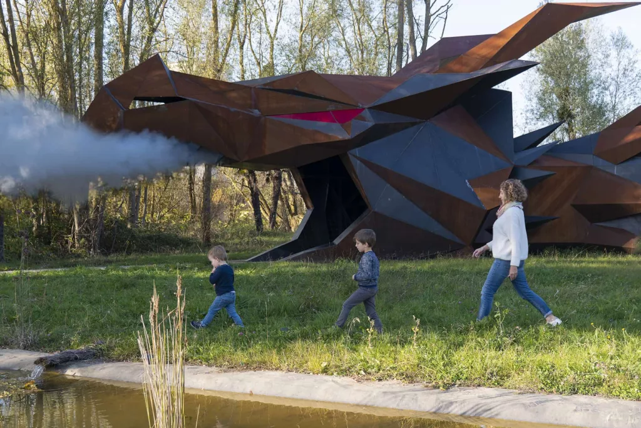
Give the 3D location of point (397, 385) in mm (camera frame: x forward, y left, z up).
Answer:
(5234, -628, -1393)

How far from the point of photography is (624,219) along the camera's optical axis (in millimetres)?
15578

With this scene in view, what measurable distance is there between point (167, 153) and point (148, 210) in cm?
2154

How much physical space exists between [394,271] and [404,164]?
134 inches

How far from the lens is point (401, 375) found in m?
5.43

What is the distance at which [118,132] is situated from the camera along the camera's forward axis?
501 inches

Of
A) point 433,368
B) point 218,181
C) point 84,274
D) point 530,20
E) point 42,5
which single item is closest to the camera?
point 433,368

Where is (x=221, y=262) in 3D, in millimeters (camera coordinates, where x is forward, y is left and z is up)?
(7539, 1153, -564)

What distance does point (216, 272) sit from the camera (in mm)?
7488

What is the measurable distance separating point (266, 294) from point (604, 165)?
33.0 ft

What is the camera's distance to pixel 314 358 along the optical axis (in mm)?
5812

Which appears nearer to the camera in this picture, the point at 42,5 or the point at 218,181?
the point at 42,5

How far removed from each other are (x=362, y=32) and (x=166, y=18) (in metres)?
12.6

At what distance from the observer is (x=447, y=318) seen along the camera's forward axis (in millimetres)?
7699

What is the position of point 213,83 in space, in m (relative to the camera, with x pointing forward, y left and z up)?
(13.30, 2.20, 2.69)

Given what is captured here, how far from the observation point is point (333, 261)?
13.7m

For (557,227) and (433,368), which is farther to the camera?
(557,227)

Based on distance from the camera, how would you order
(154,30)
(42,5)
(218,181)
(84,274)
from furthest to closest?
(218,181), (154,30), (42,5), (84,274)

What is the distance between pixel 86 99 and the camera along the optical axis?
78.7 ft

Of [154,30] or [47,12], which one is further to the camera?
[154,30]

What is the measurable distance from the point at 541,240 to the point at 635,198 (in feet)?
7.81

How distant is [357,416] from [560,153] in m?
13.1

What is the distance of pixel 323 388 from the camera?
5.21 m
